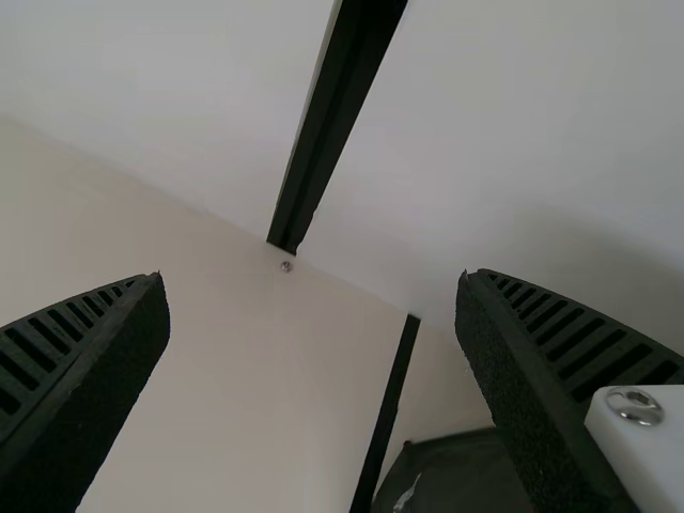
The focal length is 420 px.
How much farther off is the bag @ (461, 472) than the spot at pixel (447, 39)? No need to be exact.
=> 154 millimeters
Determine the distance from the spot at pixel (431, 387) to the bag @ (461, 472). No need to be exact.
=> 92 millimeters
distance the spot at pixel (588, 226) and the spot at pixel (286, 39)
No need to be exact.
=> 280 millimeters
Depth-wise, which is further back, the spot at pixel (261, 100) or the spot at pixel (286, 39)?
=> The spot at pixel (261, 100)
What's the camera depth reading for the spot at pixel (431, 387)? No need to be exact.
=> 481 millimeters
